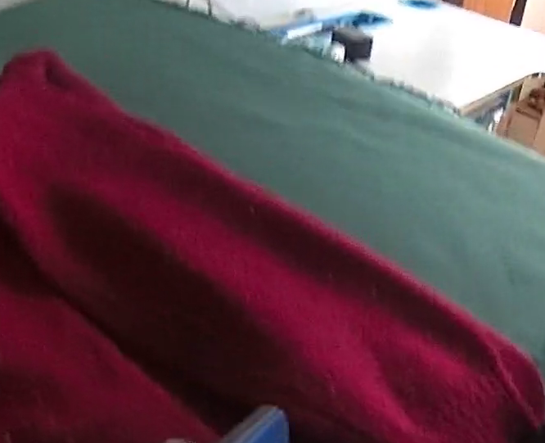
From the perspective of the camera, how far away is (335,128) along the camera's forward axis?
383 millimetres

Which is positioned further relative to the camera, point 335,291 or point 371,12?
point 371,12

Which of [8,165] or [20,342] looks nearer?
[20,342]

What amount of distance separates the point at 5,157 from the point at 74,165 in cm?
4.1

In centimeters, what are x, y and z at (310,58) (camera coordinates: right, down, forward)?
(2.8, -13.7, 49.8)

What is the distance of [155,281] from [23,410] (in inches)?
3.02

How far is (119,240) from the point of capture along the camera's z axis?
0.262 meters

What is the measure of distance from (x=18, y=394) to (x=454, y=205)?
0.238m

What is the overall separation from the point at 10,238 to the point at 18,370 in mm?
81

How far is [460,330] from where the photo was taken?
227 millimetres

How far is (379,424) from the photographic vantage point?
190 millimetres

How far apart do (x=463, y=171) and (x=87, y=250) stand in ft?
0.717

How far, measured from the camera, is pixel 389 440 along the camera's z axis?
186 mm

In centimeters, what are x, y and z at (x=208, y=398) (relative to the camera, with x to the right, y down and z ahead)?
(-2.5, 6.2, 21.1)

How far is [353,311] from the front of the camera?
0.772 feet

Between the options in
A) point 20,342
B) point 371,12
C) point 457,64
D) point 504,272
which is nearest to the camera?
point 20,342

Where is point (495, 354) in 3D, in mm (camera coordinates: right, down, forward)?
(86, 52, 221)

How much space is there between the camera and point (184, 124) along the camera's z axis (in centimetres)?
37.8

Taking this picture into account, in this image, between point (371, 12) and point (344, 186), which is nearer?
point (344, 186)

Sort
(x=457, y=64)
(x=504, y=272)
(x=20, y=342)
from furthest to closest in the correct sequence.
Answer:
(x=457, y=64)
(x=504, y=272)
(x=20, y=342)

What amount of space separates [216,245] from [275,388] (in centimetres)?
7.5

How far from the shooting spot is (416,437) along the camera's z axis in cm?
18.9

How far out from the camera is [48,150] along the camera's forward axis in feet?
1.048
